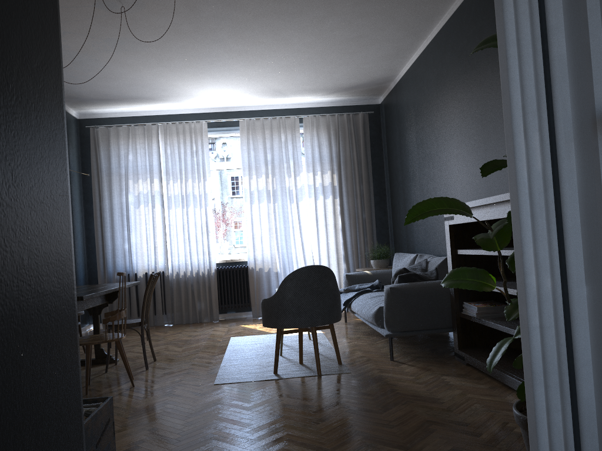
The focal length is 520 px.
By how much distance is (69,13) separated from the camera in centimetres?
428

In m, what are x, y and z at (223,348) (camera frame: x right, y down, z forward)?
(-0.77, 1.13, 5.14)

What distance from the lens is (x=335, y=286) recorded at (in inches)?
156

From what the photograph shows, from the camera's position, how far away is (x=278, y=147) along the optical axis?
287 inches

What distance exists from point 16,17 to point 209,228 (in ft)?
18.8

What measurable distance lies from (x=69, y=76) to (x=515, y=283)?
5032mm

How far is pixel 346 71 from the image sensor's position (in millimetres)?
6242

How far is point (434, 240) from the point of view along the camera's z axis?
5.60 metres

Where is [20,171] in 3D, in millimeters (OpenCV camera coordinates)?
(-784, -174, 1459)

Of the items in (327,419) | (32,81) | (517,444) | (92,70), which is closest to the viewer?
(32,81)

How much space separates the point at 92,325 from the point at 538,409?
729cm

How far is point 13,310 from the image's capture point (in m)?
1.36

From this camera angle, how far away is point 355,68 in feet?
20.1

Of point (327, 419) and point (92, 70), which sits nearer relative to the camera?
point (327, 419)

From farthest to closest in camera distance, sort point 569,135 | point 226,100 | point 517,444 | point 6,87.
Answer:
point 226,100 → point 517,444 → point 6,87 → point 569,135

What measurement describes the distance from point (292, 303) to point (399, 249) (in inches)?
140

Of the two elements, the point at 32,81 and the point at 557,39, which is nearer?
the point at 557,39

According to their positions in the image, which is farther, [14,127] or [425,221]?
[425,221]

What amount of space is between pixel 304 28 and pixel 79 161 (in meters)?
4.01

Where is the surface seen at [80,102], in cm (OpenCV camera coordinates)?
(-284, -169, 671)

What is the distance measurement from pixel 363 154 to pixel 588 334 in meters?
6.77

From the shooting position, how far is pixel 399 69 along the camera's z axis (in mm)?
6288

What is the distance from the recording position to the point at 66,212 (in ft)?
5.85
